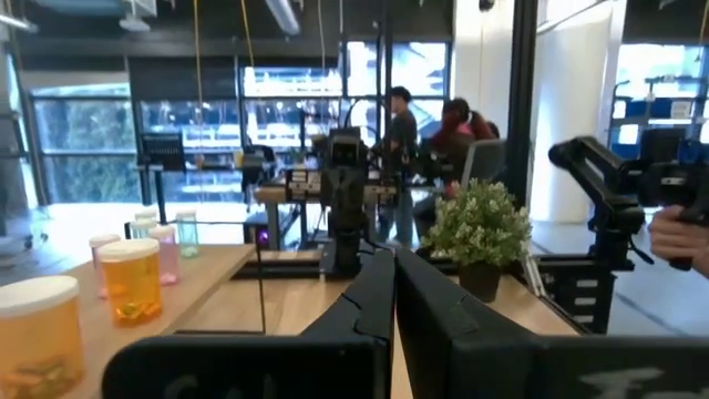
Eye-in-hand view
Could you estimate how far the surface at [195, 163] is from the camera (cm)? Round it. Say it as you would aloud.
four hundred thirteen centimetres
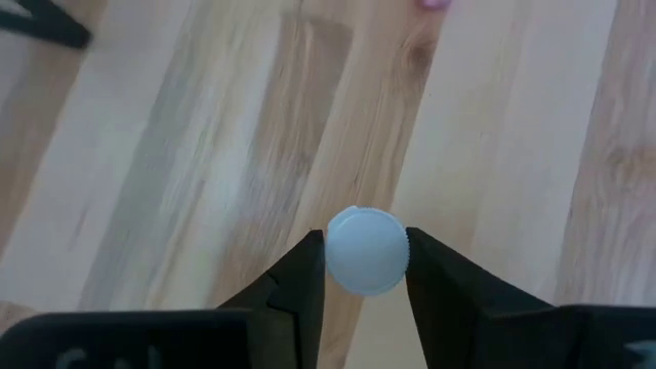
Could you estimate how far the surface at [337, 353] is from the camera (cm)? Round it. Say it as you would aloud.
sixteen centimetres
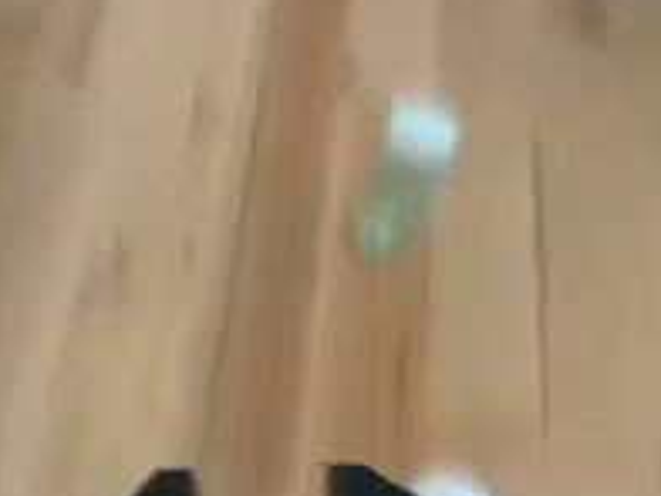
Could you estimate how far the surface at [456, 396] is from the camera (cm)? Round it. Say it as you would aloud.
forty-one centimetres
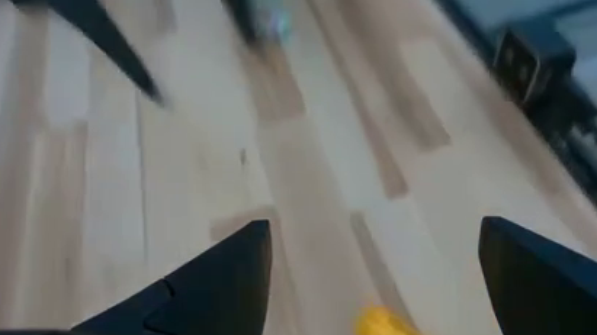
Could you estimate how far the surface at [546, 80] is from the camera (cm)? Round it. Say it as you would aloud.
twenty-nine centimetres
